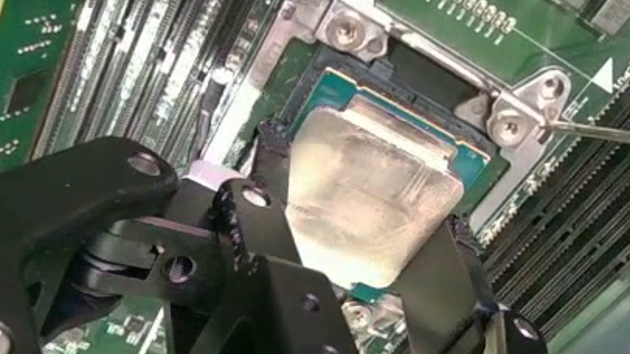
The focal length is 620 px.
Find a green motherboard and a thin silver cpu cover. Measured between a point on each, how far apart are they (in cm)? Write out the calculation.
Green motherboard: at (17, 17), depth ≈ 11.6 cm
Thin silver cpu cover: at (373, 185), depth ≈ 14.4 cm
Gap in the image plane ≈ 7.6 cm
Depth gap = 14.4 - 11.6 = 2.8 cm
Distance = √(gap in the image plane² + depth gap²) = √(7.6² + 2.8²) = 8.1 cm
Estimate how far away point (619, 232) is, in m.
0.17
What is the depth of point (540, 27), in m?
0.14
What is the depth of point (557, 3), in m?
0.14
